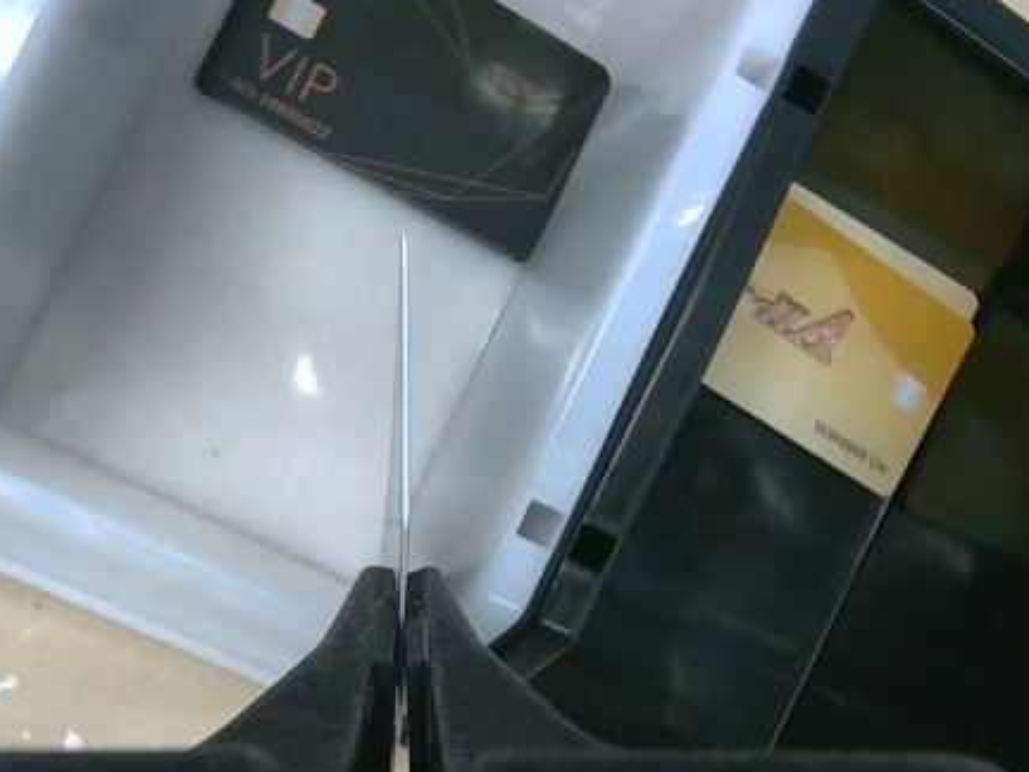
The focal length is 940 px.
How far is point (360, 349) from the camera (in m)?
0.231
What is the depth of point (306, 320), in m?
0.228
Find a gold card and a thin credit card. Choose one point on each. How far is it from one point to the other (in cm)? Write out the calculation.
Gold card: pixel (846, 339), depth ≈ 25.2 cm
Thin credit card: pixel (358, 48), depth ≈ 22.3 cm
Offset across the image ≈ 14.6 cm
Depth offset = 25.2 - 22.3 = 2.9 cm
Distance = √(offset across the image² + depth offset²) = √(14.6² + 2.9²) = 14.9 cm
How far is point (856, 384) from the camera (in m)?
0.254
